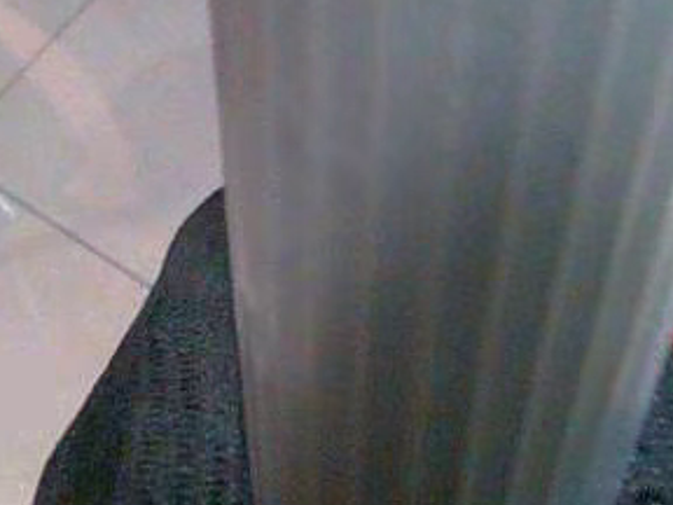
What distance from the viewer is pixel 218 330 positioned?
0.214 feet

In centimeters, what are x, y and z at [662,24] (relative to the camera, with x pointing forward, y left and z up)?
(4.8, -1.7, 1.2)

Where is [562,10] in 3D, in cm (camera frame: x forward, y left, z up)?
(4.8, -1.1, 1.2)

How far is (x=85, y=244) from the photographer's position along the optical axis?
1.030 meters

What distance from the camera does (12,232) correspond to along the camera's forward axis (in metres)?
1.062

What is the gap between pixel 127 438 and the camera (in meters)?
0.062

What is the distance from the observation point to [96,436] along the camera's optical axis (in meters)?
0.064

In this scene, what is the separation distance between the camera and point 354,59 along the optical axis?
50 mm

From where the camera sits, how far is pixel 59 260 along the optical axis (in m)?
1.027

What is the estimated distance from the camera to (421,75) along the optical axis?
0.162 ft

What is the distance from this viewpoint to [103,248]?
102.2 cm

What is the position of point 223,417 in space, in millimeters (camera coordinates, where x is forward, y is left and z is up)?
(62, 7, -10)
